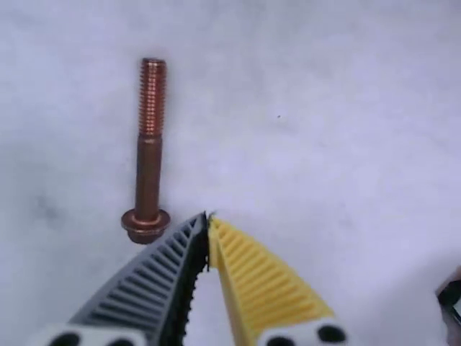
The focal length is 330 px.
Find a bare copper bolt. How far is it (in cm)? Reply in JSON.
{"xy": [146, 221], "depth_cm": 14.0}
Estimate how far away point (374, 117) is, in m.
0.136
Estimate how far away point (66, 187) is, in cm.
14.2
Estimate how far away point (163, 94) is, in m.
0.123
